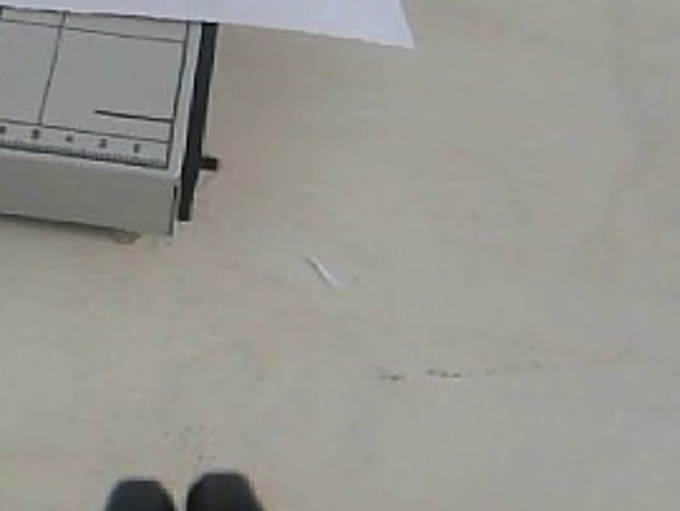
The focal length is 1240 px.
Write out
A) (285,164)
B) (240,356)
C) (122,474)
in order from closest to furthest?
1. (122,474)
2. (240,356)
3. (285,164)

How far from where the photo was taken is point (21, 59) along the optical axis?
37.4cm

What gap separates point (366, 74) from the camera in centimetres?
44.3

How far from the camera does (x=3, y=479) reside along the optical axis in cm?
34.0

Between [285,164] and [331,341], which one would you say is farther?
[285,164]

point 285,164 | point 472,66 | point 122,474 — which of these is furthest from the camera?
point 472,66

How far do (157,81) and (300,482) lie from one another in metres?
0.13

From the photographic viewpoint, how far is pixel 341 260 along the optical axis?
1.307ft

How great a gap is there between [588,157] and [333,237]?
0.10 m

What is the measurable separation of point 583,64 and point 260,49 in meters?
0.12

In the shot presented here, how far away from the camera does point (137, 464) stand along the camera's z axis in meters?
0.35

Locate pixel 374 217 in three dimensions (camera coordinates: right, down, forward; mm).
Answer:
(11, -12, 409)

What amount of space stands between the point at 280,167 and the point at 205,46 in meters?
0.05

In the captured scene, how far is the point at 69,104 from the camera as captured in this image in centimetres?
36.7

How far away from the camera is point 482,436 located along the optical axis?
14.67 inches

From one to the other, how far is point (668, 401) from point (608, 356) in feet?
0.07

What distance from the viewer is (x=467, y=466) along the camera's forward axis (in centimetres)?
36.7

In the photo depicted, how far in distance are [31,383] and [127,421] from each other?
31 millimetres

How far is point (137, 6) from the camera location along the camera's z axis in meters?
0.39

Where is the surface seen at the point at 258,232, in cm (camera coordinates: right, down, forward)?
(-2.6, -0.7, 39.9)

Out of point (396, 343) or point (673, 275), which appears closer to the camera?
point (396, 343)

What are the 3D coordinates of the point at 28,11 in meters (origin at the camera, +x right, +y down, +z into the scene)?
(-0.099, -0.078, 0.385)

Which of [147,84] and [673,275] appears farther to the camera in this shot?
[673,275]
